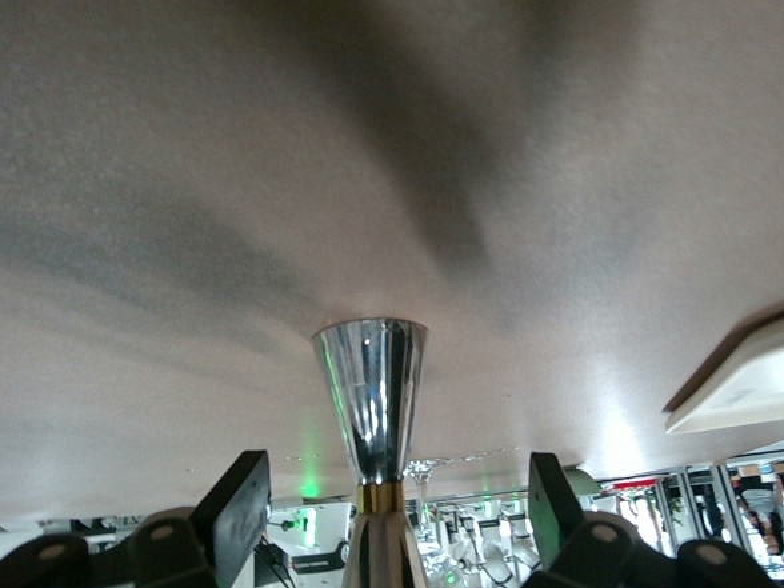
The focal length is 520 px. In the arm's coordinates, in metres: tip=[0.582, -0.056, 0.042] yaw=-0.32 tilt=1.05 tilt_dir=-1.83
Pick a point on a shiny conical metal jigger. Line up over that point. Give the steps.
Shiny conical metal jigger: at (368, 355)
Going straight down, the gripper lands at: (398, 489)
Offset right in the image ≈ -0.004 m
Offset up in the image ≈ 0.016 m
Image right, in the arm's axes = (cos(yaw), sin(yaw)) = (cos(-0.32), sin(-0.32)) = (0.949, -0.315)
Image up, in the arm's axes = (-sin(yaw), cos(yaw)) = (0.315, 0.949)
Move = offset right · image right + offset up · image up = -0.004 · (0.949, -0.315) + 0.016 · (0.315, 0.949) = (0.001, 0.016) m
Target = tip + move = (0.582, -0.056) + (0.001, 0.016) = (0.583, -0.040) m
Length of the move = √(0.001² + 0.016²) = 0.016 m
Lined up before moving (within 0.02 m)? 0.016 < 0.02, so yes
